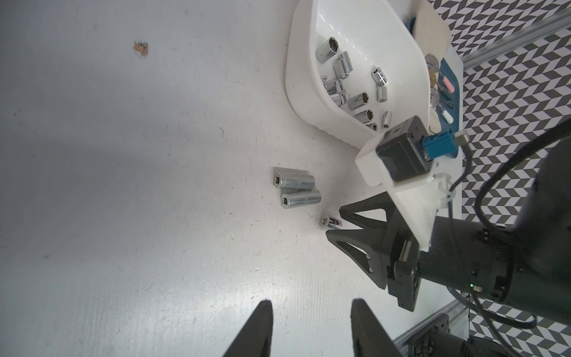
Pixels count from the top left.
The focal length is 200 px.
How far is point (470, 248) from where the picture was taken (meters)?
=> about 0.152 m
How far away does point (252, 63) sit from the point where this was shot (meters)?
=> about 0.216 m
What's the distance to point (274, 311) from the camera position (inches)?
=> about 9.0 in
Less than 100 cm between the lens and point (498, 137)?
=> yes
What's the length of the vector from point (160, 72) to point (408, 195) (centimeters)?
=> about 21.9 cm
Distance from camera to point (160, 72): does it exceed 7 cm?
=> yes
